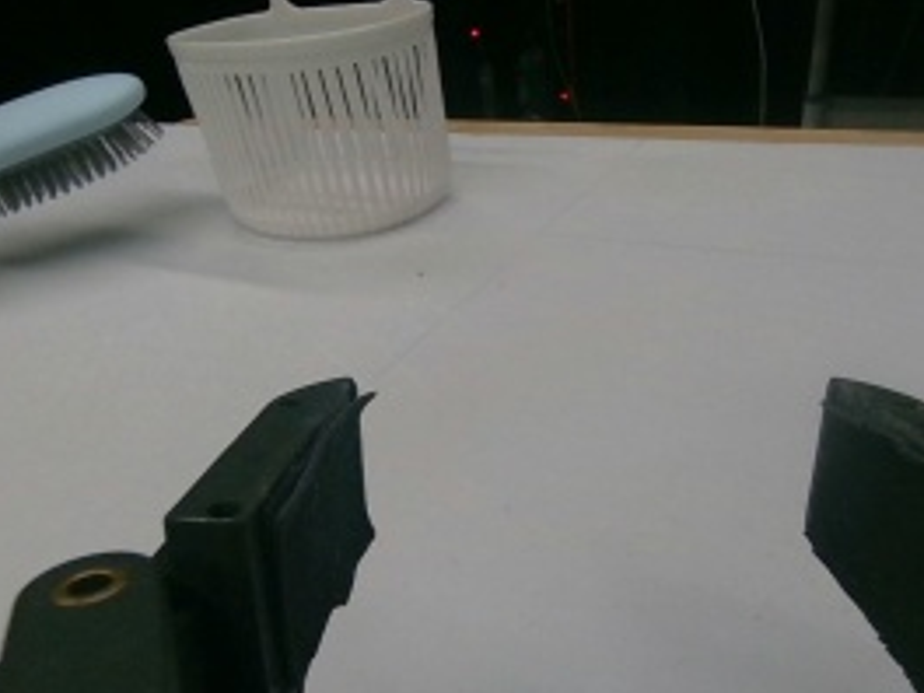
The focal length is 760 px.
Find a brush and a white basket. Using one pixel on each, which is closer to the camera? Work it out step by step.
Brush: at (50, 141), depth: about 36.7 cm
White basket: at (309, 78), depth: about 33.2 cm
Comparison: 33.2 < 36.7
Closer: white basket
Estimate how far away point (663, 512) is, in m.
0.201
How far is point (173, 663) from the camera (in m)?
0.058
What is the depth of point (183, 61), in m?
0.352
